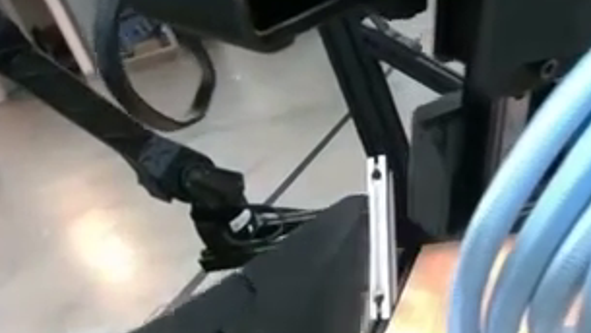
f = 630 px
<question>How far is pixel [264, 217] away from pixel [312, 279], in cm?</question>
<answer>70.3 cm</answer>
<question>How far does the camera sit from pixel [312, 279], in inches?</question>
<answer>2.9 in</answer>
